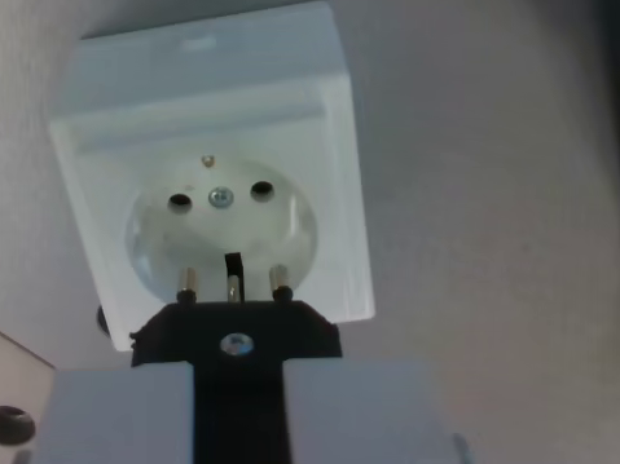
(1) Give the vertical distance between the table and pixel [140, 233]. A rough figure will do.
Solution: 4 centimeters
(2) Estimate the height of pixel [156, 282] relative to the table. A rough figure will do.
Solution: 5 centimeters
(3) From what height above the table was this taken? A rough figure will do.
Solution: 19 centimeters
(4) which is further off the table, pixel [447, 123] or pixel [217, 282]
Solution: pixel [217, 282]
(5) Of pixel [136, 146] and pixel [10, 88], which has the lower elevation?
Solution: pixel [10, 88]
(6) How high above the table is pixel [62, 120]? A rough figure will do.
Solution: 4 centimeters
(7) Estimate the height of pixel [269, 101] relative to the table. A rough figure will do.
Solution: 4 centimeters
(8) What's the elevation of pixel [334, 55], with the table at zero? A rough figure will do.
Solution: 4 centimeters
